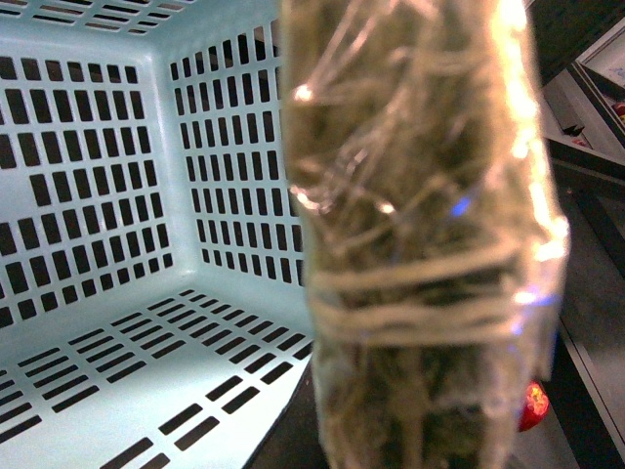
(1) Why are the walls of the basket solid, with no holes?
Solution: They aren't; they have many holes.
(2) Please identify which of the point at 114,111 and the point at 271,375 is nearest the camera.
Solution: the point at 271,375
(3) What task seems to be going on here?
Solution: Something seems to be getting moved into or out of a basket, though the photo doesn't make it certain.
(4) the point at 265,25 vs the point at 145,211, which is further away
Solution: the point at 145,211
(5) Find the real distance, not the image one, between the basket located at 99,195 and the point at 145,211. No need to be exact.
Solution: 0.04 m
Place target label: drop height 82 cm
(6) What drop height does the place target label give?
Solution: The label gives a drop height of 82 cm.
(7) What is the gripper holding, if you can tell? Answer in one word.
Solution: Unclear
